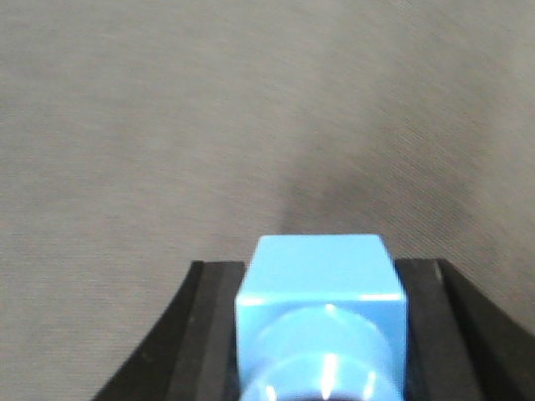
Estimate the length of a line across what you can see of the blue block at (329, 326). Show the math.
True size ≈ 3.0 cm
Opposite edges: (236, 326), (406, 326)
Apparent size = 406 - 236 = 170 px
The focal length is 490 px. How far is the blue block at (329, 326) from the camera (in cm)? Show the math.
Distance = focal length * true size / apparent size = 490 * 3.0 / 170 = 8.6 cm
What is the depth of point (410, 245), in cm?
22.8
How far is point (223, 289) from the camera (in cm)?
9.9
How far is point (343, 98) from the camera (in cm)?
24.7
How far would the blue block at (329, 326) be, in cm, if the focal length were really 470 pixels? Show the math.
Distance = focal length * true size / apparent size = 470 * 3.0 / 170 = 8.3 cm
